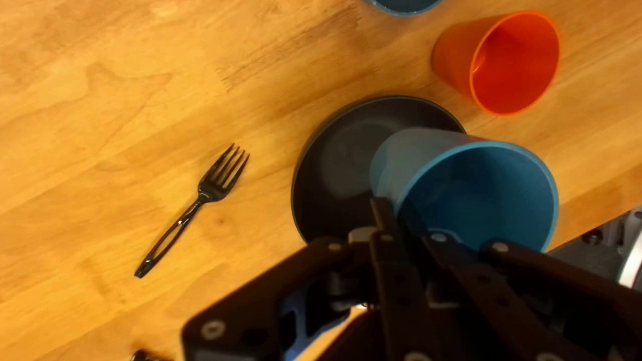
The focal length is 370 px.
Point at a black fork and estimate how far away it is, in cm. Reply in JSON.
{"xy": [192, 210], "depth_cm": 36.6}
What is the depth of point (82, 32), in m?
0.29
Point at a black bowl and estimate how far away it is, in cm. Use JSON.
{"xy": [331, 165], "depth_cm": 37.2}
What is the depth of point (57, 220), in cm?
34.9
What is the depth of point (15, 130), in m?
0.31
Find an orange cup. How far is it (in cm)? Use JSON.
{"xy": [517, 65], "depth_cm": 32.0}
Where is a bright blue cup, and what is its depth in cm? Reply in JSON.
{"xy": [481, 200], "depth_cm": 21.7}
